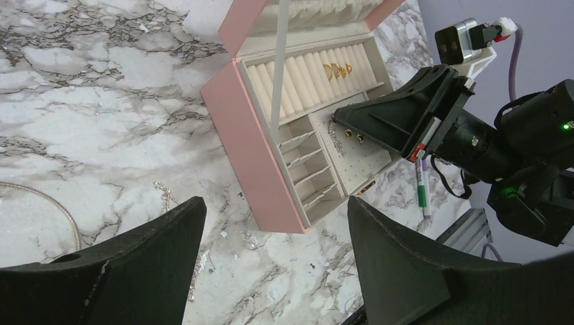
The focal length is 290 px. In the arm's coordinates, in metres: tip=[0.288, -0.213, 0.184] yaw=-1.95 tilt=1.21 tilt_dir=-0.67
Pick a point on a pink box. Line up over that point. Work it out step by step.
Pink box: pixel (281, 198)
Where the gripper would land: (173, 219)
Gap right in the picture ≈ 0.078 m
Gap up in the picture ≈ 0.019 m
Picture right, in the arm's axes = (cos(yaw), sin(yaw)) = (cos(-1.95), sin(-1.95)) = (-0.370, -0.929)
Picture up, in the arm's axes = (-sin(yaw), cos(yaw)) = (0.929, -0.370)
Move = gap right × picture right + gap up × picture up = 0.078 × (-0.370, -0.929) + 0.019 × (0.929, -0.370) = (-0.011, -0.079) m
Target = tip + move = (0.288, -0.213) + (-0.011, -0.079) = (0.277, -0.292) m
Length of the move = √((-0.011)² + (-0.079)²) = 0.080 m
Lined up before moving (within 0.02 m)? 0.080 ≥ 0.02, so no
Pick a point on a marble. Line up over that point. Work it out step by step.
Marble: pixel (108, 62)
Where the gripper would land: (173, 219)
Gap right in the picture ≈ -0.071 m
Gap up in the picture ≈ 0.138 m
Picture right, in the arm's axes = (cos(yaw), sin(yaw)) = (cos(-1.95), sin(-1.95)) = (-0.370, -0.929)
Picture up, in the arm's axes = (-sin(yaw), cos(yaw)) = (0.929, -0.370)
Move = gap right × picture right + gap up × picture up = -0.071 × (-0.370, -0.929) + 0.138 × (0.929, -0.370) = (0.154, 0.015) m
Target = tip + move = (0.288, -0.213) + (0.154, 0.015) = (0.442, -0.198) m
Length of the move = √(0.154² + 0.015²) = 0.155 m
Lined up before moving (within 0.02 m)? 0.155 ≥ 0.02, so no
